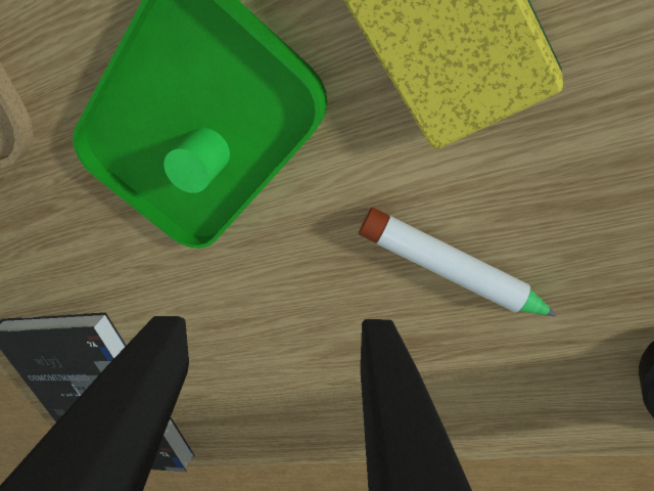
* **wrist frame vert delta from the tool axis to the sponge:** Up 34 mm
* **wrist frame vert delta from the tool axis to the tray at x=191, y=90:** Up 11 mm
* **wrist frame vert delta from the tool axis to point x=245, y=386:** Down 238 mm
